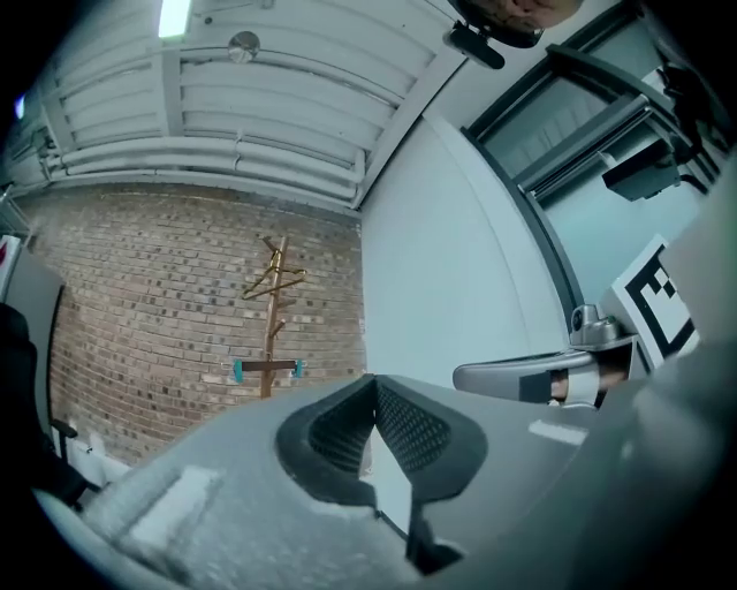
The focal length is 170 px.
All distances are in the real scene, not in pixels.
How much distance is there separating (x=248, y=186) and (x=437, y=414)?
174.6 centimetres

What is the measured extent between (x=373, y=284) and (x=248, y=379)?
39.45 inches

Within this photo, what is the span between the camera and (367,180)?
134.0 centimetres

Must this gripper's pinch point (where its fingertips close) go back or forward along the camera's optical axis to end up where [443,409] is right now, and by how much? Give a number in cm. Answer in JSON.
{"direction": "back", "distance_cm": 4.7}

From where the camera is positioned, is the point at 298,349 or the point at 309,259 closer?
the point at 298,349

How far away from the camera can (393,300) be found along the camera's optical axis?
3.250 ft

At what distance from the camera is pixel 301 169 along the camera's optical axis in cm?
108.5

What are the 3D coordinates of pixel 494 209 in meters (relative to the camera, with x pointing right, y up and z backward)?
(0.426, 0.294, -0.490)

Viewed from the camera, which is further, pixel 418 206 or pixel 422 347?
pixel 418 206

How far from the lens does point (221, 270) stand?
2.981 ft

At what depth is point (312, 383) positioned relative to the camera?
978 millimetres

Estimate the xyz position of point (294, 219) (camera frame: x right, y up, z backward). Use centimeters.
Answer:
(-62.4, 60.7, -127.7)

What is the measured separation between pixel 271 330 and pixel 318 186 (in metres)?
1.15

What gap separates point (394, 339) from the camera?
0.94 meters

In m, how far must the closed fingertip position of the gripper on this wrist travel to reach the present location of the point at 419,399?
0.04

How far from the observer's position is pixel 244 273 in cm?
98.0

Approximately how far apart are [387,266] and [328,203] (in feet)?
2.91

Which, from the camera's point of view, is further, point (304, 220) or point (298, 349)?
point (304, 220)

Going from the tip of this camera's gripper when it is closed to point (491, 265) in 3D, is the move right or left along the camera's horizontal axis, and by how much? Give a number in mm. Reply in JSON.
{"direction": "right", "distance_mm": 394}

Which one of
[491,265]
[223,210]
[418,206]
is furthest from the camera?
[223,210]

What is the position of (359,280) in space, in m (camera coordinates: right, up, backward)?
(-0.091, 0.110, -1.384)

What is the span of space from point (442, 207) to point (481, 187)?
8.21 inches

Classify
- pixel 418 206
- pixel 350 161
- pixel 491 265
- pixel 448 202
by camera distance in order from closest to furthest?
1. pixel 491 265
2. pixel 448 202
3. pixel 418 206
4. pixel 350 161

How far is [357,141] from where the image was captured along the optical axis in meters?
1.17

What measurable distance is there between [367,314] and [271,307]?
77.6 cm

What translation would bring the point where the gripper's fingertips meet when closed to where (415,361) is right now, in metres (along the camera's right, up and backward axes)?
(0.200, -0.265, -0.668)

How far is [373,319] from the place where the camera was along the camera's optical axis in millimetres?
1164
